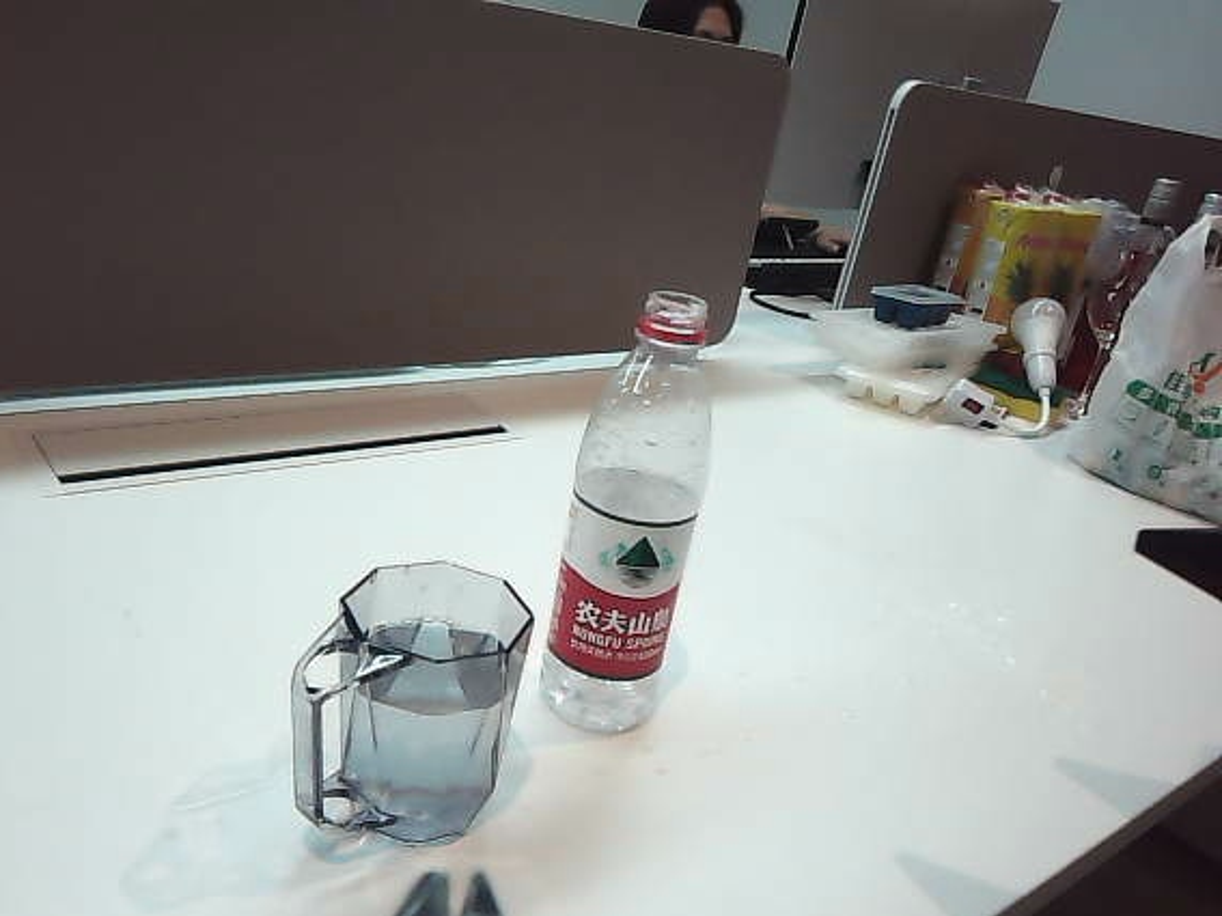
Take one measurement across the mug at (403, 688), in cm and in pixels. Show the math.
Actual span ≈ 12.0 cm
Endpoints: (371, 829), (432, 562)
Span in the image = √((432 − 371)² + (829 − 562)²) = 274 px
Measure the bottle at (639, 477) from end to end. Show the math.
Actual span ≈ 23.0 cm
Endpoints: (586, 726), (679, 294)
Span in the image = √((679 − 586)² + (726 − 294)²) = 442 px
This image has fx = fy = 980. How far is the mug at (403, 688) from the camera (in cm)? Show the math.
Depth = focal length × actual span ÷ span in the image = 980 × 12.0 ÷ 274 = 42.9 cm
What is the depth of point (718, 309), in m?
1.184
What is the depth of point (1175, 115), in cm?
236.2
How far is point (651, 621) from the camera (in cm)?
49.6
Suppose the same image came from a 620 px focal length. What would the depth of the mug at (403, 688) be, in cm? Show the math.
Depth = focal length × actual span ÷ span in the image = 620 × 12.0 ÷ 274 = 27.2 cm
